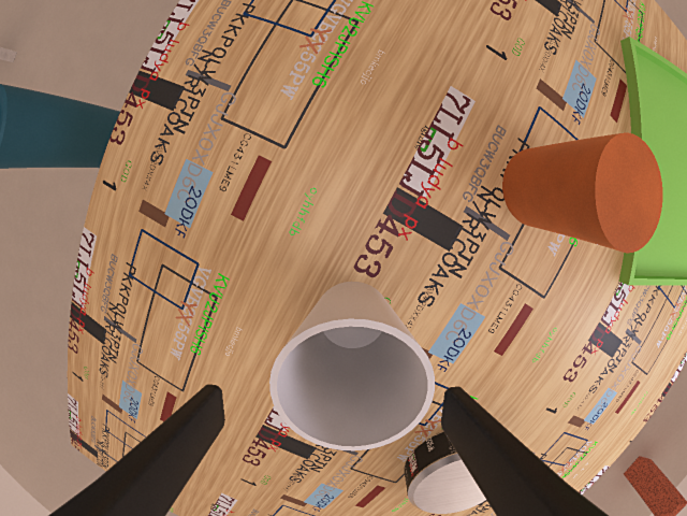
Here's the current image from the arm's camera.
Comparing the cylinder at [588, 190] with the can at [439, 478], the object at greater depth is the can.
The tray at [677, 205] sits 0.171 m from the camera.
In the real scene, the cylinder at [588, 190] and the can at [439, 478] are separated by 0.211 m, point to point.
